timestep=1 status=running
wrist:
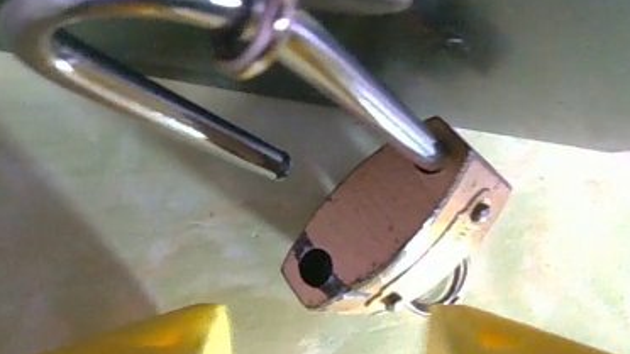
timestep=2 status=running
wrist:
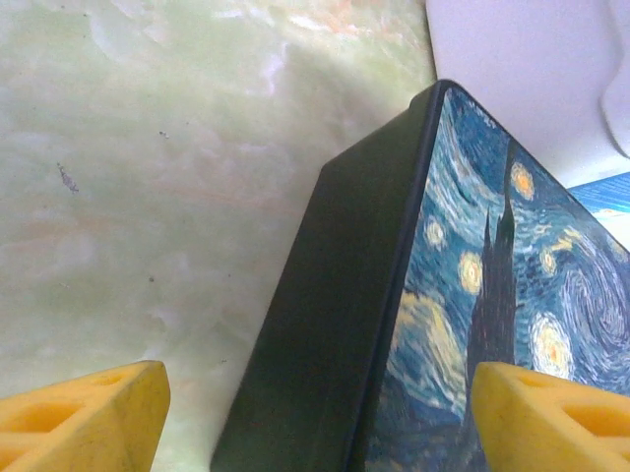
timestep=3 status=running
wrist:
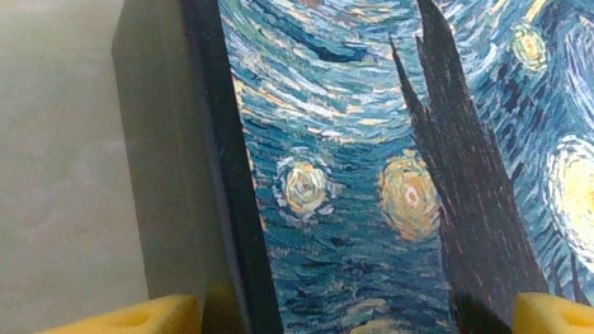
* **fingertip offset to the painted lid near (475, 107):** Right 0.025 metres, then up 0.026 metres, then forward 0.027 metres.
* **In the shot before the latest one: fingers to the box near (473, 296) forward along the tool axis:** 0.039 metres.
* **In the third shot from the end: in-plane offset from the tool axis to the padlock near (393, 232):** Right 0.009 metres, then up 0.011 metres.
